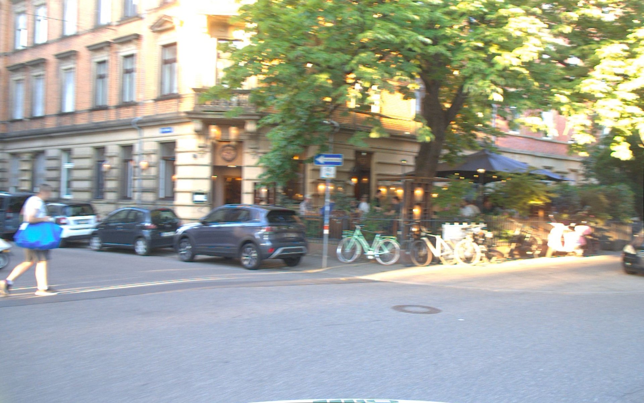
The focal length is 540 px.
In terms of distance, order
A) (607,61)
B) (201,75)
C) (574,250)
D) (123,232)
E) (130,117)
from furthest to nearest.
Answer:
(130,117) → (201,75) → (574,250) → (123,232) → (607,61)

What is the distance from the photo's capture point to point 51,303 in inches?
333

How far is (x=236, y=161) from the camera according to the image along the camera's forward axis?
20.6 metres

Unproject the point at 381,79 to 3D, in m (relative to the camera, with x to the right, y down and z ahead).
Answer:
(1.00, -2.11, 10.09)

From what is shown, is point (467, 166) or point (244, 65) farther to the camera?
point (467, 166)

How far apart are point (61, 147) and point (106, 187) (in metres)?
3.77

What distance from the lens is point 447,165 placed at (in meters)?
21.5

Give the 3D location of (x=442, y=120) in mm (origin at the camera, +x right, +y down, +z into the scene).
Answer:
(3678, -2379, 17329)

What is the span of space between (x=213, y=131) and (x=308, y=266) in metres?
7.29

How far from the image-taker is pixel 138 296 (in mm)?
8921

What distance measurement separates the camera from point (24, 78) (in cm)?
2725

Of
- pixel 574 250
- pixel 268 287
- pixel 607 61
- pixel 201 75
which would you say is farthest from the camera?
pixel 201 75

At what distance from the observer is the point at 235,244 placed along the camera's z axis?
45.7 ft

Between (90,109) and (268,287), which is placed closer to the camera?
(268,287)

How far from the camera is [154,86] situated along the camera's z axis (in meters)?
21.7

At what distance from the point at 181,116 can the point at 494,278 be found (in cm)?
1311

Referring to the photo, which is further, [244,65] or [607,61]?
[607,61]

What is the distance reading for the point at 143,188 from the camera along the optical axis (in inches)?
866

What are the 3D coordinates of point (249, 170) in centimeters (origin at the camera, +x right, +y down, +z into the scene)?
(-291, -101, 2033)

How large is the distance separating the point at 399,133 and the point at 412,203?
9433mm

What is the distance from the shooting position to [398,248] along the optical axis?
50.0 feet

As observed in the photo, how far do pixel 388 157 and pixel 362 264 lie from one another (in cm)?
999

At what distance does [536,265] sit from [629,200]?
9111 mm
